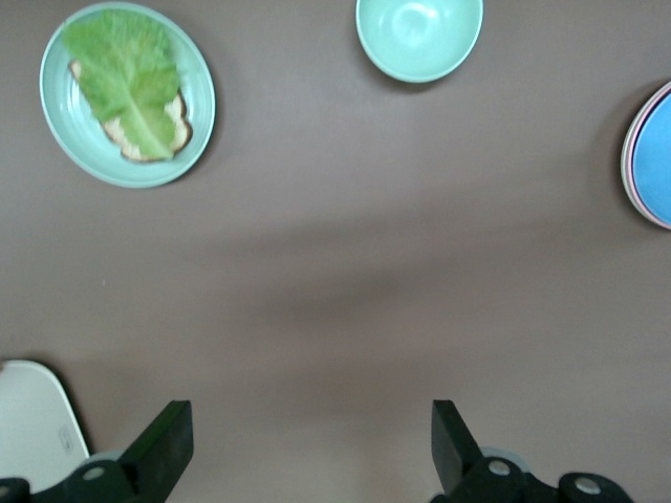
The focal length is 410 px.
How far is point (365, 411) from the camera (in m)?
0.605
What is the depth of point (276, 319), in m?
0.566
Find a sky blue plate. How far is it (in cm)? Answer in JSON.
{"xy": [78, 131], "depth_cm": 49.1}
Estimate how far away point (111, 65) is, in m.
0.454
